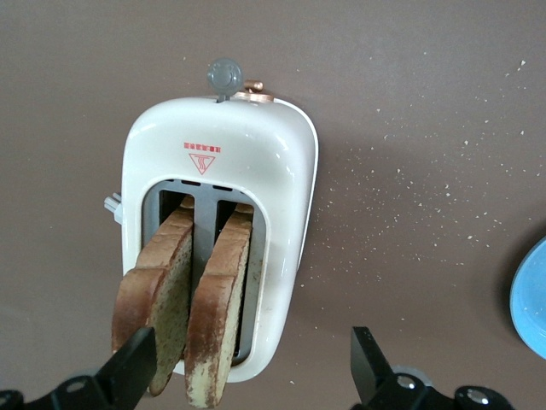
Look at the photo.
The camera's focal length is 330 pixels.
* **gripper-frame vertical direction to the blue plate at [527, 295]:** down
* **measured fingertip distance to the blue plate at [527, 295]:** 0.348m
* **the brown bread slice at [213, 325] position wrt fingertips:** left: 0.021m; up: 0.003m; forward: 0.002m
